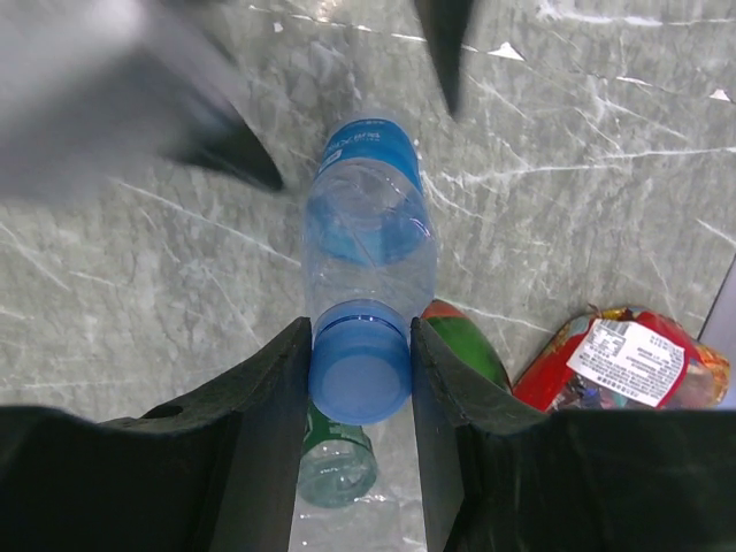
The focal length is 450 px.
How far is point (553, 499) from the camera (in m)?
0.035
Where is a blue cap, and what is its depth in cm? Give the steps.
Position in the image: (361, 362)
Endpoints: (360, 300), (360, 424)
Span in pixels = 424 - 300 = 124 px
True span: about 3.8 cm
Depth = focal length * true span / span in pixels = 450 * 3.8 / 124 = 13.8 cm
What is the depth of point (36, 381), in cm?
34.9
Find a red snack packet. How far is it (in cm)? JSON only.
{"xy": [629, 357], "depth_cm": 38.1}
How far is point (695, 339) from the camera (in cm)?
43.9
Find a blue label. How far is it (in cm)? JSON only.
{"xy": [369, 138], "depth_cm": 25.2}
